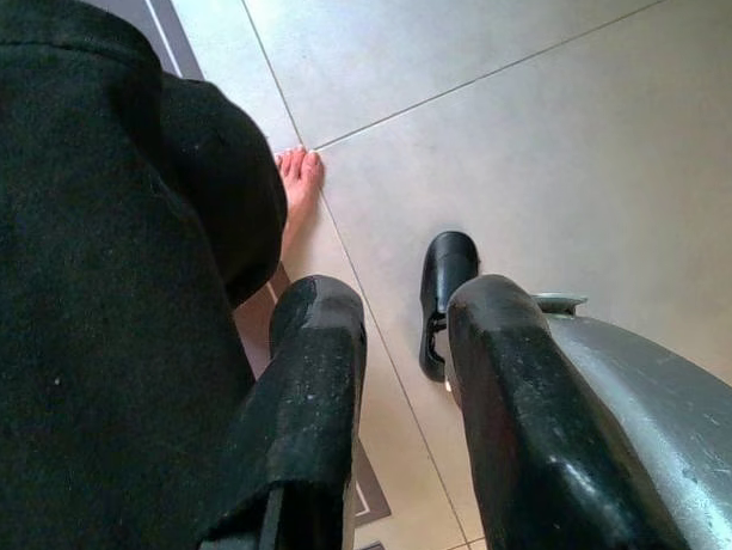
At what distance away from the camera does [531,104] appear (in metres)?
0.65

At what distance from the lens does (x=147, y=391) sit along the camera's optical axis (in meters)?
0.11

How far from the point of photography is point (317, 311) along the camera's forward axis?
0.08 metres

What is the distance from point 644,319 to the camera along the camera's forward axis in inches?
25.59

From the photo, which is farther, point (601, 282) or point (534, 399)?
point (601, 282)

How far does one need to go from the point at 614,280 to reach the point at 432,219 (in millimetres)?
259

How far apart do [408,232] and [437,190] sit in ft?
0.23

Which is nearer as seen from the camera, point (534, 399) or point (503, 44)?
point (534, 399)

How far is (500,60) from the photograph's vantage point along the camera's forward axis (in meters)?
0.65

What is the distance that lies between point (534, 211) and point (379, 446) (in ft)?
1.32

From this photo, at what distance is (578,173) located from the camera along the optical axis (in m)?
0.65

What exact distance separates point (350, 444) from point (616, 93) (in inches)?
28.50

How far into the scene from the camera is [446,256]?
61.9cm

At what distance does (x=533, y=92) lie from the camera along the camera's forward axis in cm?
65.2

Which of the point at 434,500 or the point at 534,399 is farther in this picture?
the point at 434,500

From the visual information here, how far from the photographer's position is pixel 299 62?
2.230ft

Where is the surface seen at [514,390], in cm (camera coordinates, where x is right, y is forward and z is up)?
(1.9, 6.3, -1.5)

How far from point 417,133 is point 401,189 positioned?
0.08m

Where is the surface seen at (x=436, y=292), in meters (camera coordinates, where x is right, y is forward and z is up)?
(0.087, 0.601, -0.021)

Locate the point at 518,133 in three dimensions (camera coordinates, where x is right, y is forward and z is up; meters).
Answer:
(0.207, 0.657, 0.192)

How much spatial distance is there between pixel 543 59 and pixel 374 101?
0.767 ft
